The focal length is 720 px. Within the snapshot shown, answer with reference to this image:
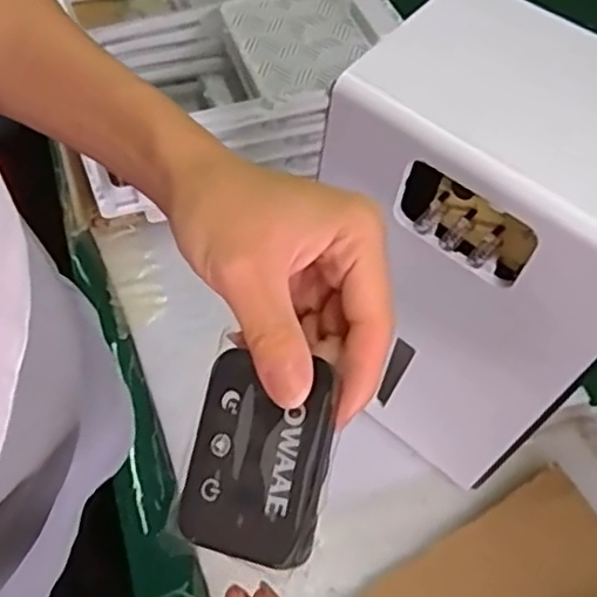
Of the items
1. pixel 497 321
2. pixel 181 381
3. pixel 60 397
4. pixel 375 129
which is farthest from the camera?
pixel 181 381

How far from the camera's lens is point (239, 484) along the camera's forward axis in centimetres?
29.5

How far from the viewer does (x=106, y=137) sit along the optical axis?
1.147ft

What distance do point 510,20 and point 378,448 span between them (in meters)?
0.38

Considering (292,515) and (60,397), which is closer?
(292,515)

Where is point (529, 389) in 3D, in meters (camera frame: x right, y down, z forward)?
(0.151, 0.061, 0.508)

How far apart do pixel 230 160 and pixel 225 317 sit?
0.43 m

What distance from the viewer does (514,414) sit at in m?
0.54

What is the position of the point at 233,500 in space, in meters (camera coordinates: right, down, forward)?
(-0.027, 0.082, 0.294)

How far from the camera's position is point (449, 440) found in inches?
24.68

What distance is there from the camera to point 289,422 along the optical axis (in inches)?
11.57

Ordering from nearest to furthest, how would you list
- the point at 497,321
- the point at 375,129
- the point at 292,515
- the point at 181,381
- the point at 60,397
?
1. the point at 292,515
2. the point at 60,397
3. the point at 375,129
4. the point at 497,321
5. the point at 181,381

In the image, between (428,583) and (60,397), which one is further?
(428,583)

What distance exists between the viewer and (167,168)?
12.69 inches

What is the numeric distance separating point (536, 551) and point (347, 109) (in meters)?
0.43

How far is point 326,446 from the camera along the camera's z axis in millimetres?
290

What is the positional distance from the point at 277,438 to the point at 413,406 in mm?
352

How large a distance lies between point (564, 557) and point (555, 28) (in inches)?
16.78

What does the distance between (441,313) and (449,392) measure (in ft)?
0.30

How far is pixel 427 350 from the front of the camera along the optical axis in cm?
55.8

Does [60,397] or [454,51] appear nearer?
[60,397]

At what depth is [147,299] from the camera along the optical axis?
0.74 meters

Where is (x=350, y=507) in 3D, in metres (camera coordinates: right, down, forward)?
(0.044, 0.192, 0.680)
